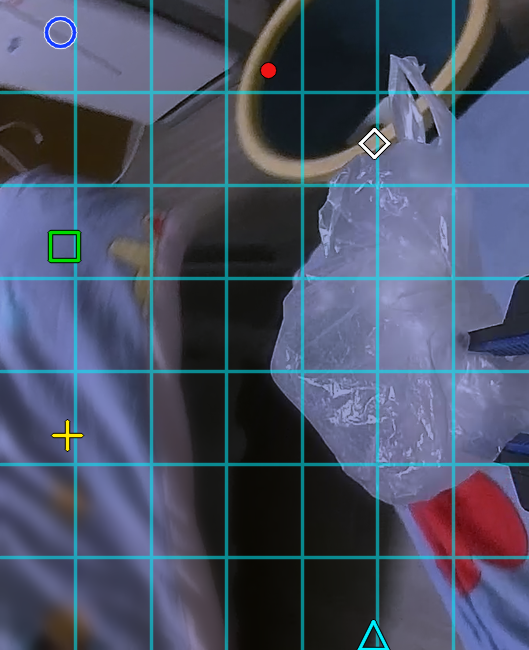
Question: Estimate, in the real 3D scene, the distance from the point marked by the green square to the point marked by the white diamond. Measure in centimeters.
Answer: Around 24.2cm

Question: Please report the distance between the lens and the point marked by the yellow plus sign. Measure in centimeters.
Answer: Around 40.0cm

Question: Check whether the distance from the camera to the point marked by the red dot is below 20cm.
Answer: No

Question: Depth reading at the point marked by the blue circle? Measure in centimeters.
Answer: Around 76.0cm

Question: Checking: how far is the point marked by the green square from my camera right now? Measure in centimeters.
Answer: Around 35.8cm

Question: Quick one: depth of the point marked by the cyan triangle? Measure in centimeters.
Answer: Around 53.9cm

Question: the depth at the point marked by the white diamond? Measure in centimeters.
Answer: Around 30.1cm

